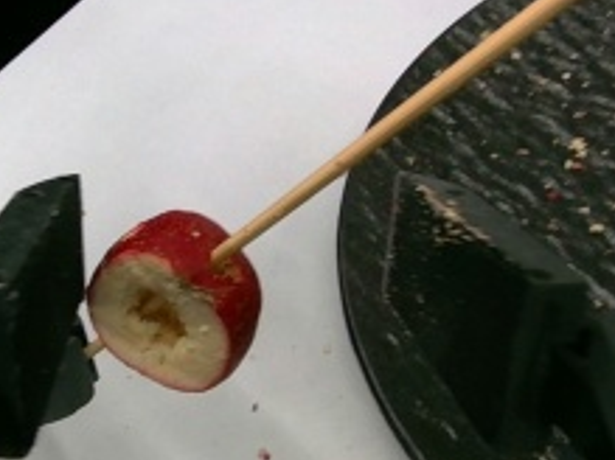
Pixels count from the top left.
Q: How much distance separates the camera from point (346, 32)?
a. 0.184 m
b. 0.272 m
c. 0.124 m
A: b
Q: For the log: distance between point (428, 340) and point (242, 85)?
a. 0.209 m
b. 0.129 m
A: a
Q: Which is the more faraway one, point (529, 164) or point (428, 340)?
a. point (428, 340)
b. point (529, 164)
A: b
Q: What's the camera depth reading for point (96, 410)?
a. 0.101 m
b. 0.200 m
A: b
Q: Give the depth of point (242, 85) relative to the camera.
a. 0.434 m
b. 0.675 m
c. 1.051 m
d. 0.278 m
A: d
